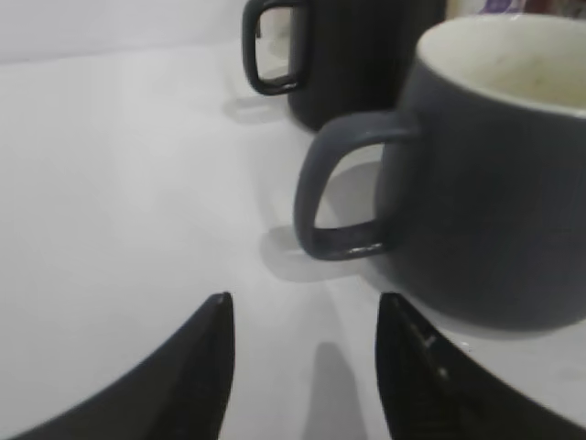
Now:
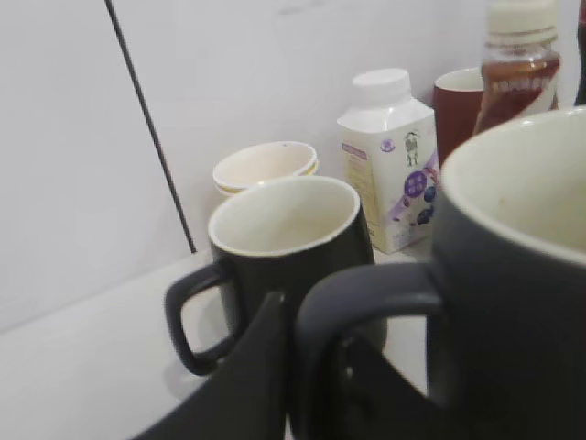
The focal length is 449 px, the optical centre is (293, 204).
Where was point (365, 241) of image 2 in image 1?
[443, 2]
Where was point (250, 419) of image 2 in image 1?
on the gripper
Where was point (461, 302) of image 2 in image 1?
on the gripper
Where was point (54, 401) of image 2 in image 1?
[123, 102]
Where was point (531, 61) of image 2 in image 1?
out of view
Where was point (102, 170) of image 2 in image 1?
out of view
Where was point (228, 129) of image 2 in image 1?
out of view
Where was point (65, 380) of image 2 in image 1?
[134, 93]
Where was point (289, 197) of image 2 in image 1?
out of view
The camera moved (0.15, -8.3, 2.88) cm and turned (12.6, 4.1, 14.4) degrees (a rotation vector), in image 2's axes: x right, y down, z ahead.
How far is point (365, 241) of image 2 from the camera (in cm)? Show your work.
In image 1: (443, 2)
Lens distortion: small
With the camera's turn undone = (443, 2) rotated by (-12.6, -4.1, -14.4) degrees = (361, 90)
Disparity in y = 90 − 241 = -151 px
Pixels from centre = 90 − 204 = -114 px
Depth = (focal length × move down − pixels from centre × move ahead) / disparity = (449 × (-8.3) − (-114) × 2.88) / (-151) = (-3726.7 − (-328.32)) / (-151) = -3398.38 / (-151) = 22.5 cm
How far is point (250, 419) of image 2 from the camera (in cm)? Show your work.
In image 1: it moves with the camera, so can't triangulate
Estimated depth ≈ 6.5 cm
